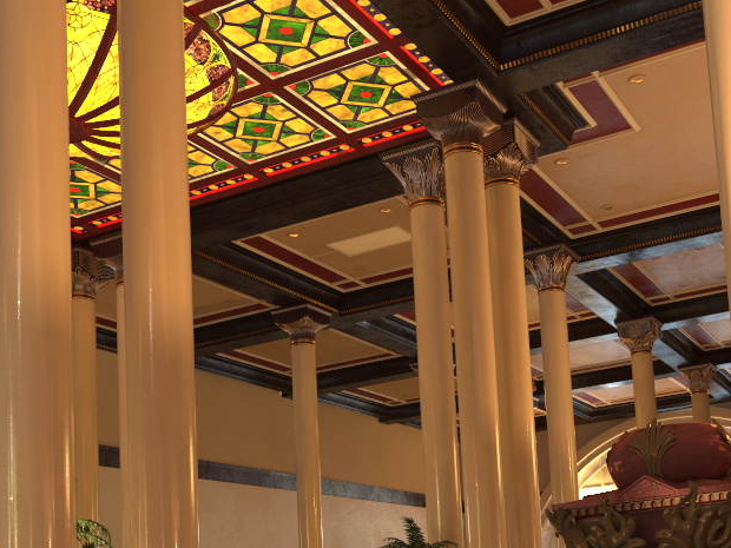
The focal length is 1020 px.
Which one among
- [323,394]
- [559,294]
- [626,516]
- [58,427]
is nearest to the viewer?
[626,516]

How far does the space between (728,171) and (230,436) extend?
53.1 feet

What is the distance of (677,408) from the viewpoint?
24.4 m

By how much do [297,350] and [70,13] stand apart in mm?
7445

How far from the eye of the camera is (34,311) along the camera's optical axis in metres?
4.85

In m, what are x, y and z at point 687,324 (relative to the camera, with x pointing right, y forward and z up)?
(5.50, 17.33, -0.80)

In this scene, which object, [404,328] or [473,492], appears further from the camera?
[404,328]

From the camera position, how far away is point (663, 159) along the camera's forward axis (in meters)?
11.9

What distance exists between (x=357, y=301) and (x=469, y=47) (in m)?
7.23

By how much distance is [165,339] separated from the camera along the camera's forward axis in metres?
5.54

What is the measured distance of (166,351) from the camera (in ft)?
18.1

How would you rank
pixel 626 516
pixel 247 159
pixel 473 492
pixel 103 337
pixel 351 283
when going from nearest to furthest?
pixel 626 516 < pixel 473 492 < pixel 247 159 < pixel 351 283 < pixel 103 337

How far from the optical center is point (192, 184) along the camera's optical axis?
12123 mm

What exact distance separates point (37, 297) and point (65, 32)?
1.36 meters

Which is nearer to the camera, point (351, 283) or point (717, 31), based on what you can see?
point (717, 31)

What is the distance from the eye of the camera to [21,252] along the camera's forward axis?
493cm

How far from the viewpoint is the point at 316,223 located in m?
13.4

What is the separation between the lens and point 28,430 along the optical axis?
4671 mm

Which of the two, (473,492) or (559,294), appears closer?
(473,492)

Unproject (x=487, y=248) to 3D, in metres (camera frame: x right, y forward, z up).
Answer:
(1.09, 9.40, 0.23)

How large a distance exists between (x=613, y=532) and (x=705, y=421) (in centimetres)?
1895

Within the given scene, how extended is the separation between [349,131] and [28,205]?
6317 millimetres

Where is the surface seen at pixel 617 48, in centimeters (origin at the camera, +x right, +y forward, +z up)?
(212, 916, 188)
